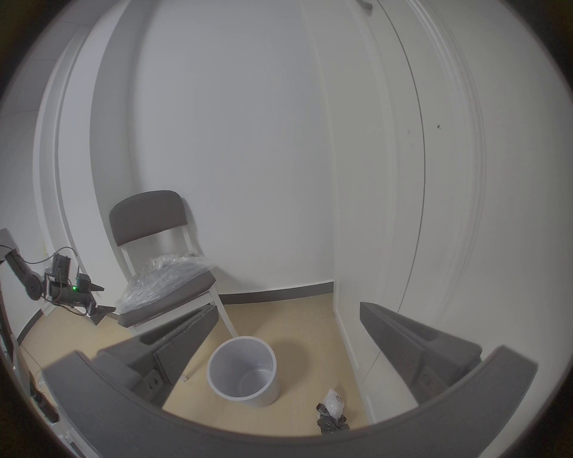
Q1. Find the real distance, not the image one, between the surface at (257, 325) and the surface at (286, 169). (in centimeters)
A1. about 84.1 cm

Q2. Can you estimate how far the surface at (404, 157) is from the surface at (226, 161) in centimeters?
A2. about 71.1 cm

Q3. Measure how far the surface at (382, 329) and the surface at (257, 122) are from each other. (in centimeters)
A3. about 79.6 cm

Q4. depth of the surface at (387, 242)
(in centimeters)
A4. about 23.7 cm

